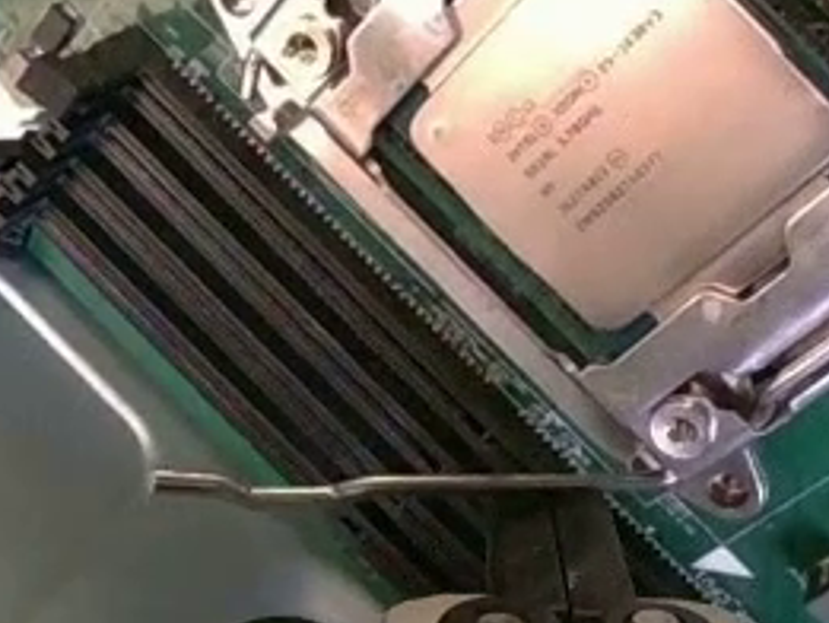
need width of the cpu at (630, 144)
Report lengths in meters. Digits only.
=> 0.043
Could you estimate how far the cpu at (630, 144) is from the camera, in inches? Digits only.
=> 6.0
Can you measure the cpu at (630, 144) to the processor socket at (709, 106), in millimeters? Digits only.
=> 11
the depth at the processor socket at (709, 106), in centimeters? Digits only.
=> 14.6
